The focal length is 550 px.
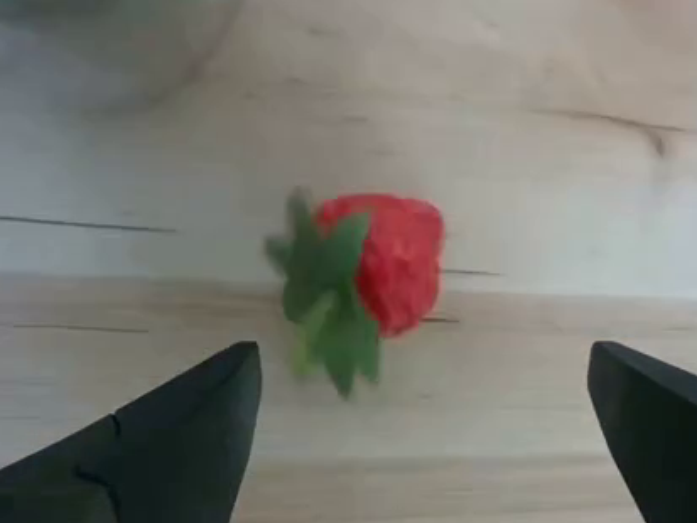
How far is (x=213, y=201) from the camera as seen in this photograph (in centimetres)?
12.6

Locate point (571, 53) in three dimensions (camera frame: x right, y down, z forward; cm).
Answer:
(5.4, -5.0, 13.0)

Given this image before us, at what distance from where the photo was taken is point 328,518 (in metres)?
0.140

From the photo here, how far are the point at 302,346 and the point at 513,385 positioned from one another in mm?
56

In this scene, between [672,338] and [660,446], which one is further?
[672,338]

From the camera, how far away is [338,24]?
12.4cm

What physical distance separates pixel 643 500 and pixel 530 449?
0.053 meters

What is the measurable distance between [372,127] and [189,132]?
0.133ft

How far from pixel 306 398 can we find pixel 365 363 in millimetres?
17

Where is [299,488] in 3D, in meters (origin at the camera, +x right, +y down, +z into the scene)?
(-0.012, 0.057, 0.138)

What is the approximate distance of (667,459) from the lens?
8.4 cm

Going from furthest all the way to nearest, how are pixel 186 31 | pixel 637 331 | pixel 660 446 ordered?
pixel 637 331, pixel 186 31, pixel 660 446

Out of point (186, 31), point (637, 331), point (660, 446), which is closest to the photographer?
point (660, 446)

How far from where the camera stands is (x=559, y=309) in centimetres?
13.9

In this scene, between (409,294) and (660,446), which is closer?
(660,446)

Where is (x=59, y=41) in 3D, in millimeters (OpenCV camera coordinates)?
(-59, -45, 118)

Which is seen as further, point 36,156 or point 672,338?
point 672,338

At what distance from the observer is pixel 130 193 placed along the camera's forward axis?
124 millimetres

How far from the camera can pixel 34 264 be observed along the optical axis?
0.408 ft

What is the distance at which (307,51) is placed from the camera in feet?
0.407

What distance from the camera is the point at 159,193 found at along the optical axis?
12.5 cm

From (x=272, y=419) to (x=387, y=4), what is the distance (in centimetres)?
10.1
